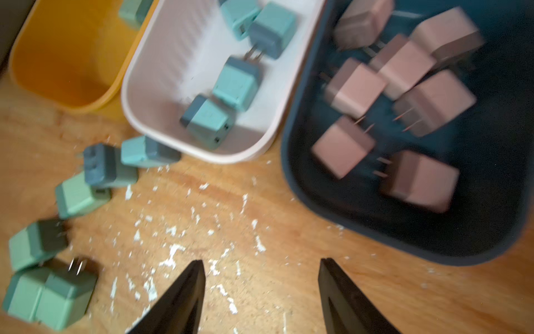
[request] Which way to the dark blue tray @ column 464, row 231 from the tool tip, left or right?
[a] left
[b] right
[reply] [b]
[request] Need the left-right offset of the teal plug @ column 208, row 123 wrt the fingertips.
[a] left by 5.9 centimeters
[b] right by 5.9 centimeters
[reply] [a]
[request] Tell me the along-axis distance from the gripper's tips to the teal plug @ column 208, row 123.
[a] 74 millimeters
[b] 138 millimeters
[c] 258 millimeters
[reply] [b]
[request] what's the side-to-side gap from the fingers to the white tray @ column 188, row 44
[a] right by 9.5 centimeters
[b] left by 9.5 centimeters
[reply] [b]
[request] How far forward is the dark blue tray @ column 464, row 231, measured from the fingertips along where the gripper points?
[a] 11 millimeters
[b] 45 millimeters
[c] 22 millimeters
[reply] [b]
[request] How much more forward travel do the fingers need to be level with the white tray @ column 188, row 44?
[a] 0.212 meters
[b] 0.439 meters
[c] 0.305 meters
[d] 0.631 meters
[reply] [a]
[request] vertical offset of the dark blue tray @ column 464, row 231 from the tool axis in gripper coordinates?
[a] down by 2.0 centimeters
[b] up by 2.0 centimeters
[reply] [a]
